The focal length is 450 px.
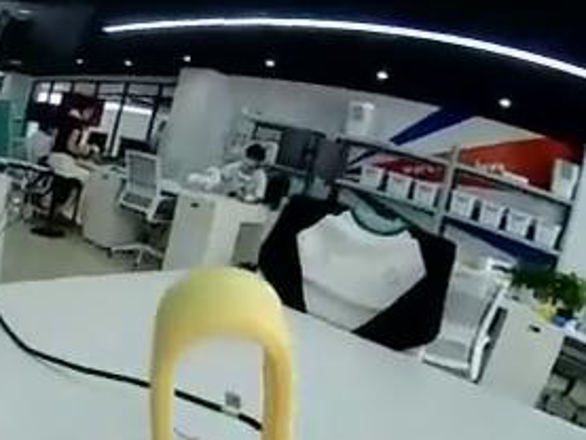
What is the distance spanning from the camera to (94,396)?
0.40 metres

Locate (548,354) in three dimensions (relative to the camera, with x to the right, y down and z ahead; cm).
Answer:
(149.3, 69.3, 215.6)

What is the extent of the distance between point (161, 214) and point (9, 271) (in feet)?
4.63

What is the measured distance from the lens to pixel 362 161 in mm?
5254

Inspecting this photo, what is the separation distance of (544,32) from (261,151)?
128.21 inches

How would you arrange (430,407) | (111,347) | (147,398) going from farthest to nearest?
(430,407), (111,347), (147,398)

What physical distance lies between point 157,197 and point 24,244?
1274 mm

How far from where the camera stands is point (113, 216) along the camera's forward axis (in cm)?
386.1

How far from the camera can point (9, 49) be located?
1498 mm

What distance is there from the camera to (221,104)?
18.836 ft

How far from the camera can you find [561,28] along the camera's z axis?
110.53 inches

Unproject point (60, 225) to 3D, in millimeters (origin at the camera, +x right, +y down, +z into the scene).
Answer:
(-2382, 7, 4152)

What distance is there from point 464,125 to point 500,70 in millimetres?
850

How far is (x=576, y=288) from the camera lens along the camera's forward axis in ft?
7.99

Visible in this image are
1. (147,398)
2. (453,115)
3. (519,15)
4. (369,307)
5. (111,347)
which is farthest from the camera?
(453,115)

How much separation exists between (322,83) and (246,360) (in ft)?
17.49

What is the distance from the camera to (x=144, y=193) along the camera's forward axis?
12.000 ft

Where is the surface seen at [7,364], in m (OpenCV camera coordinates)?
(-0.310, 0.154, 0.395)

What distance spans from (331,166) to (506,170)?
2.08m

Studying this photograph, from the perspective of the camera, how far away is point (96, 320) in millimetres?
602

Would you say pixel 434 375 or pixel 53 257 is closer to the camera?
pixel 434 375

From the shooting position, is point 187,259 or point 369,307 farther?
point 187,259

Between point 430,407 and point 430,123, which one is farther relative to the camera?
point 430,123
